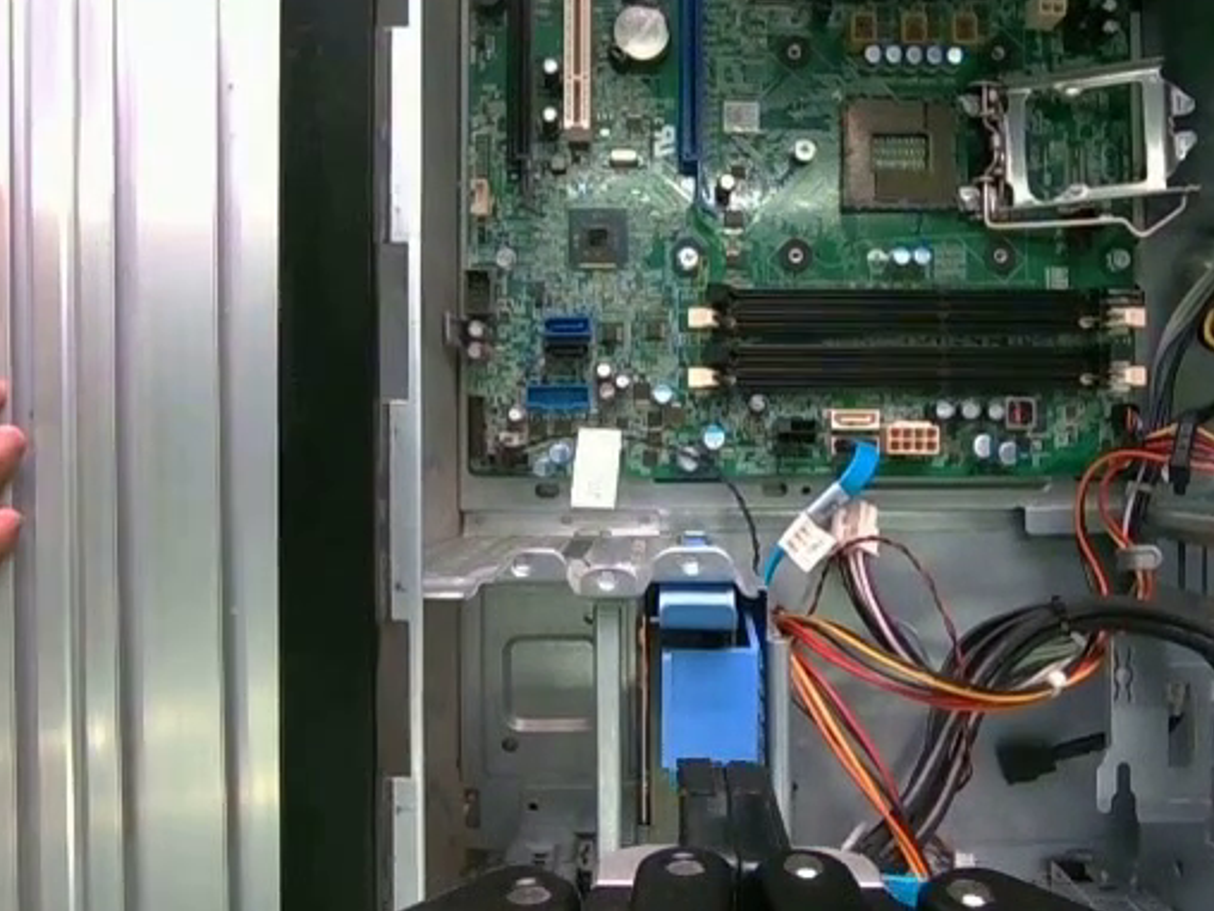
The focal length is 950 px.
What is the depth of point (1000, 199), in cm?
34.0
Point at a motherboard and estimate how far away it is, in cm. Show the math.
Location: (734, 257)
Opposite edges: (467, 164), (1141, 164)
Size in pixels = 1141 - 467 = 674 px
True size ≈ 24.1 cm
Distance from the camera = focal length * true size / size in pixels = 950 * 24.1 / 674 = 34.0 cm
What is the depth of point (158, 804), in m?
0.357
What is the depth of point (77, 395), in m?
0.359
